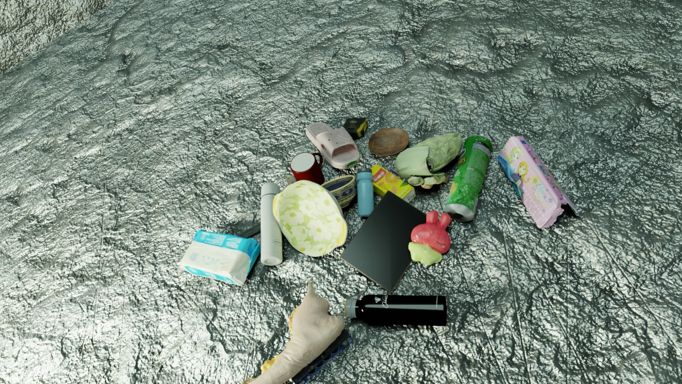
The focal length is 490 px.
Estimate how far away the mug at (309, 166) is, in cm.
133.1
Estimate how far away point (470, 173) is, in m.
1.140
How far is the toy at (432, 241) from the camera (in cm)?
111.4
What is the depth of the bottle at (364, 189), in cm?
122.6
